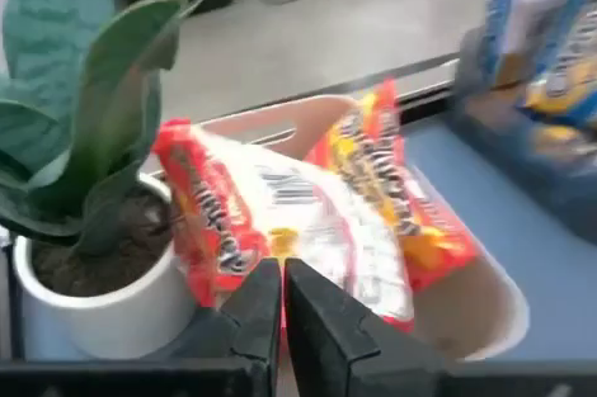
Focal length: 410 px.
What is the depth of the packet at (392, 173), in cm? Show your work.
Real size ≈ 10.6 cm
Endpoints: (344, 116), (467, 262)
Size in the image = √((467 - 344)² + (262 - 116)²) = 191 px
Depth = focal length × real size / size in the image = 410 × 10.6 / 191 = 22.8 cm
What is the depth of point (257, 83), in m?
1.97
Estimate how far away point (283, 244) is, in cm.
17.4
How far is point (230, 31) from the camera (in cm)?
231.5
